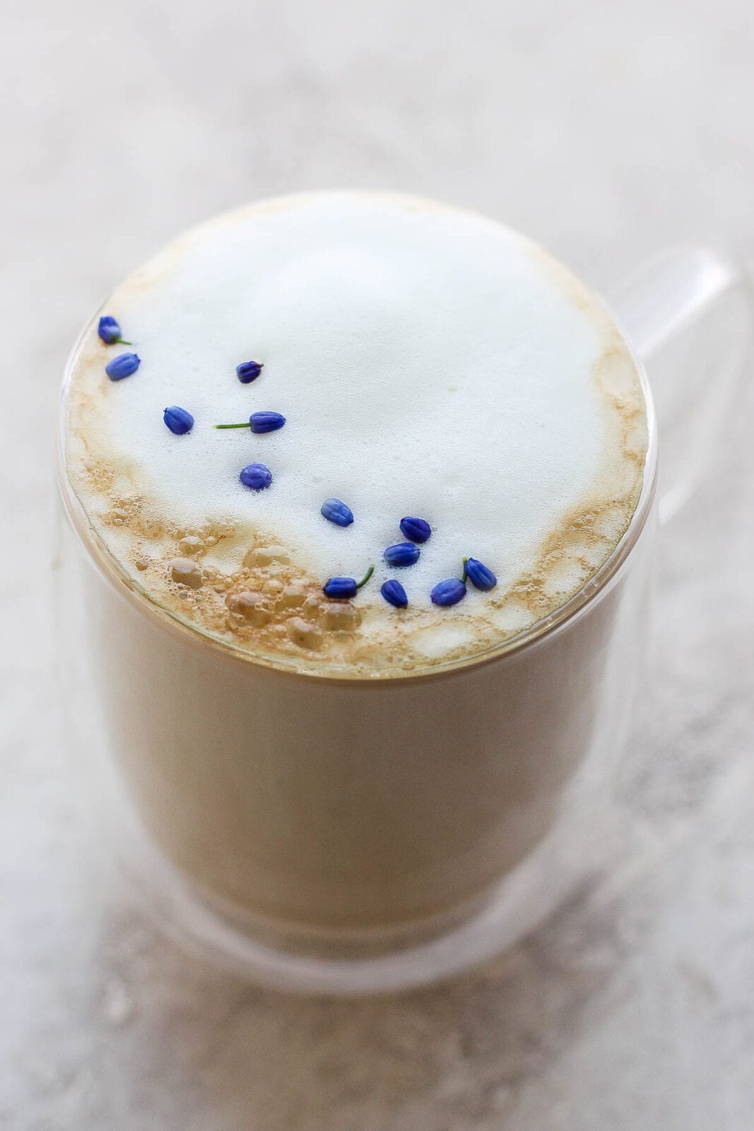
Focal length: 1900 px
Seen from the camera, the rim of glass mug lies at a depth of 10 inches.
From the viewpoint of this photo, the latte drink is 10 inches away.
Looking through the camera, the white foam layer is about 11 inches away.
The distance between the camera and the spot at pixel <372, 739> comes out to 10 inches.
